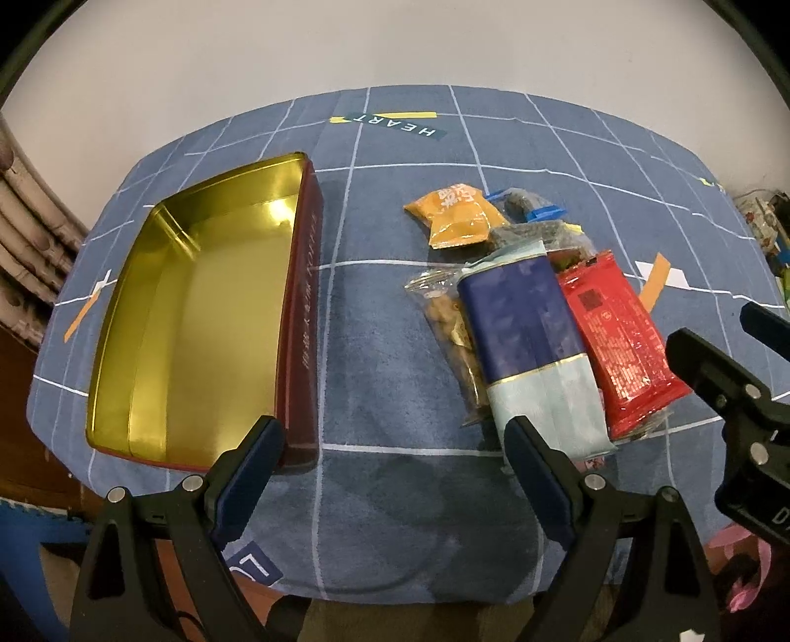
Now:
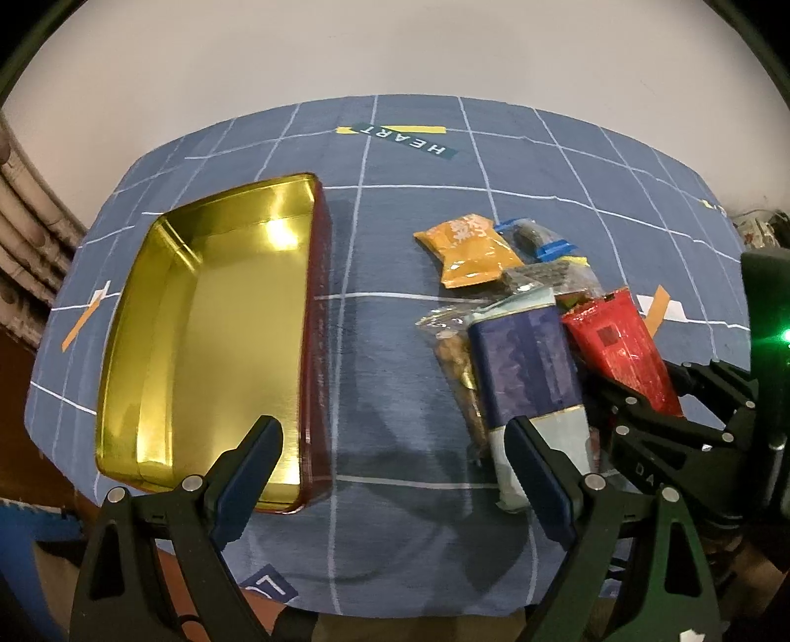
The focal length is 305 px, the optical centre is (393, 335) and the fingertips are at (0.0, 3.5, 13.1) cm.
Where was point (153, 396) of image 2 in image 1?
[148, 376]
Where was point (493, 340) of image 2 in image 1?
[483, 292]
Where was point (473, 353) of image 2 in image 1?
[463, 308]
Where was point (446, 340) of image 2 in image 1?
[435, 299]
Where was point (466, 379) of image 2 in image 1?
[456, 337]
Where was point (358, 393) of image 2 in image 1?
[346, 357]
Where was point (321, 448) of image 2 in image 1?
[306, 414]
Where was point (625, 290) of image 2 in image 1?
[609, 254]
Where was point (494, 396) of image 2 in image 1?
[488, 348]
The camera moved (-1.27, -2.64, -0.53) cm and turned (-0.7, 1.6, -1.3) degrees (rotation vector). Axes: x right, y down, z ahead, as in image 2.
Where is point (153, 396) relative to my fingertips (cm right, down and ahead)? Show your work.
In image 1: (148, 376)
Lens distortion: too large to triangulate
Depth by eye ≈ 19.1 cm
Right of the camera ≈ -20.0 cm
Down from the camera ≈ 5.1 cm
From the fingertips = (right, down, depth) - fingertips = (-20.0, 5.1, 19.1) - (0.0, 3.5, 13.1) = (-20.0, 1.6, 6.0) cm
Between the fingers? no
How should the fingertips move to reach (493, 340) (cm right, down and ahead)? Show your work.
In image 1: (483, 292)
Lens distortion: small
Corrected for the turn = (483, 292) rotated by (0.7, -1.6, 1.3) degrees = (475, 290)
Disparity in y = 290 - 340 = -50 px
Pixels from centre = 290 - 335 = -45 px
Depth = (focal length × move down - pixels from centre × move ahead) / disparity = (305 × (-2.64) - (-45) × (-0.53)) / (-50) = (-805.2 - 23.85) / (-50) = -829.05 / (-50) = 16.6 cm
Right of the camera ≈ 5.6 cm
Down from the camera ≈ 0.3 cm
From the fingertips = (right, down, depth) - fingertips = (5.6, 0.3, 16.6) - (0.0, 3.5, 13.1) = (5.6, -3.2, 3.5) cm
Between the fingers? no
